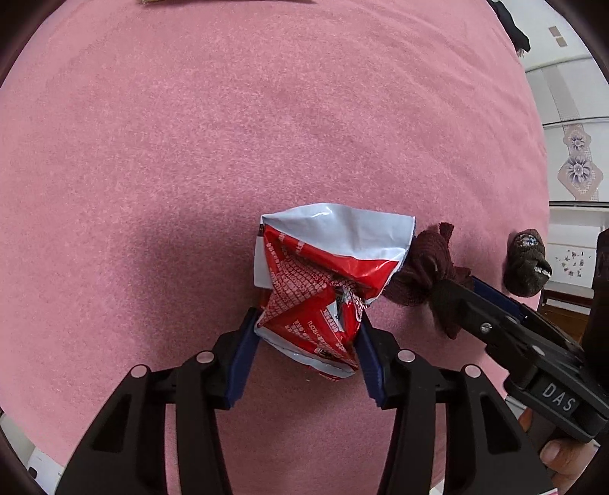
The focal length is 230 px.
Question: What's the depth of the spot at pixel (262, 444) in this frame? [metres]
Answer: roughly 0.121 m

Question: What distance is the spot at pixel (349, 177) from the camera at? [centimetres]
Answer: roughly 12.2 cm

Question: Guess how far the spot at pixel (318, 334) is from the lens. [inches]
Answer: roughly 3.7 in

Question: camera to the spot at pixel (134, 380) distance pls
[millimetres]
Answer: roughly 56 mm

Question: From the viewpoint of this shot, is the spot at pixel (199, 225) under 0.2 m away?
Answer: yes

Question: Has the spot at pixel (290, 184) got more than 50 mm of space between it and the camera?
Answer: yes

